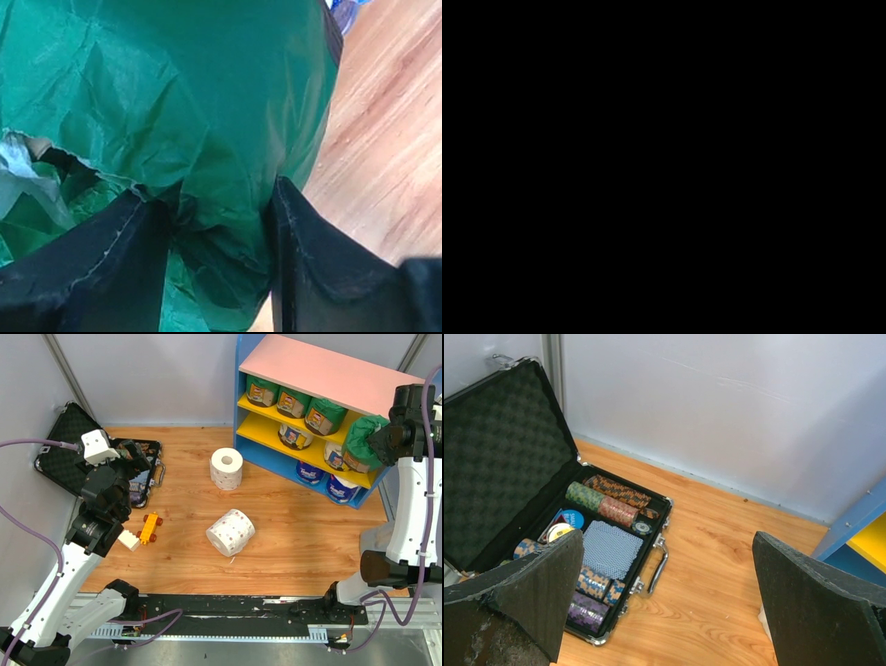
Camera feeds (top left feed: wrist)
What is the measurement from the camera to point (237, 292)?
0.134m

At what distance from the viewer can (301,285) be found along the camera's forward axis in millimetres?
70

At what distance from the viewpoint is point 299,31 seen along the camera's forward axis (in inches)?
5.81

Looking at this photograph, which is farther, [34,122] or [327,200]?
[327,200]

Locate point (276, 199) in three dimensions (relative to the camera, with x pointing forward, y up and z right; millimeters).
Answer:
(120, -7, 13)

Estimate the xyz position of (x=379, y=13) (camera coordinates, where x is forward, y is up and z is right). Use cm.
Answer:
(45.2, 13.7, 14.3)

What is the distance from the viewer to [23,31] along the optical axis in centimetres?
10.8

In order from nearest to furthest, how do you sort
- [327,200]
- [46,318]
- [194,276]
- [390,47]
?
[46,318]
[194,276]
[390,47]
[327,200]

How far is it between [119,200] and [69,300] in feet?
0.180

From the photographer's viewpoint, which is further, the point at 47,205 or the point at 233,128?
the point at 47,205

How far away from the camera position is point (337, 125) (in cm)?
48.8

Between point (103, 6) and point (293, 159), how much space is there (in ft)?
0.247

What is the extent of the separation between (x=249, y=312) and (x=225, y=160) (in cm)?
4.5

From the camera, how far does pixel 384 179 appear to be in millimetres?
483

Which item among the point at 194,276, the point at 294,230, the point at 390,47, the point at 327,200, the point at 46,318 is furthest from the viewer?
the point at 327,200

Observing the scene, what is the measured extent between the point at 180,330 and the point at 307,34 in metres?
0.091

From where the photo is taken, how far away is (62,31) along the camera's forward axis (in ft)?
0.349

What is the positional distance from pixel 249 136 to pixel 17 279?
61 millimetres

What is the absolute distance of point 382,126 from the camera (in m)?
0.473

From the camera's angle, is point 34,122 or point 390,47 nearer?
point 34,122

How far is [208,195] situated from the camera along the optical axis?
119mm

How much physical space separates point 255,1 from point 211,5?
0.054 feet

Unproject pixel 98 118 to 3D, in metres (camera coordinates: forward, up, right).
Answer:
(0.112, 0.010, -0.026)
